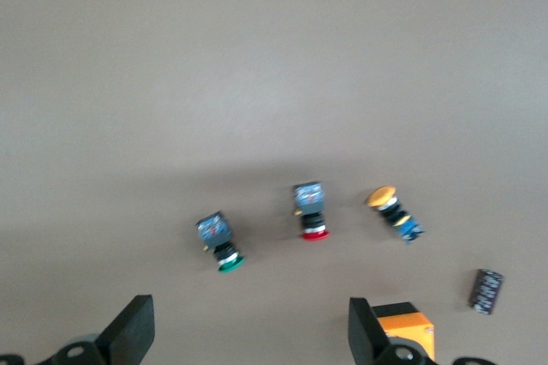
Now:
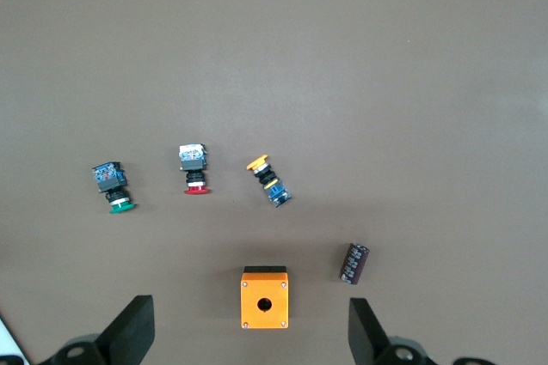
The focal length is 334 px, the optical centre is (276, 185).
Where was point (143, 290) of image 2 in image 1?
[257, 347]
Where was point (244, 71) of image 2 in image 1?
[357, 94]
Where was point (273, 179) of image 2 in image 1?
[403, 215]
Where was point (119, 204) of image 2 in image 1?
[230, 262]
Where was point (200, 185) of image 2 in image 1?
[322, 229]
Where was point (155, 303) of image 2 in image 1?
[271, 359]
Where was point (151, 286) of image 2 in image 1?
[266, 341]
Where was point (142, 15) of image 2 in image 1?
[234, 38]
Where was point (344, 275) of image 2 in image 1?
[478, 305]
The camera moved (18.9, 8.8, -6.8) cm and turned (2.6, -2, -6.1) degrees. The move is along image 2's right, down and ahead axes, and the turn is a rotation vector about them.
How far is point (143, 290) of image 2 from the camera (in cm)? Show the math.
Same point in image 1: (257, 347)
Lens distortion: small
Corrected for the turn = (257, 347) rotated by (-2.6, 2, 6.1) degrees = (250, 363)
Disparity in x = 250 − 143 = 107 px
Pixels from centre = 250 − 276 = -26 px
Depth = (focal length × move right − pixels from centre × move ahead) / disparity = (334 × 18.9 − (-26) × (-6.8)) / 107 = (6312.6 − 176.8) / 107 = 6135.8 / 107 = 57.3 cm
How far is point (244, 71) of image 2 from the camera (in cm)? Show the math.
Same point in image 1: (357, 94)
Lens distortion: small
Corrected for the turn = (357, 94) rotated by (-2.6, 2, 6.1) degrees = (377, 119)
Disparity in x = 377 − 244 = 133 px
Pixels from centre = 377 − 276 = 101 px
Depth = (focal length × move right − pixels from centre × move ahead) / disparity = (334 × 18.9 − 101 × (-6.8)) / 133 = (6312.6 − (-686.8)) / 133 = 6999.4 / 133 = 52.6 cm
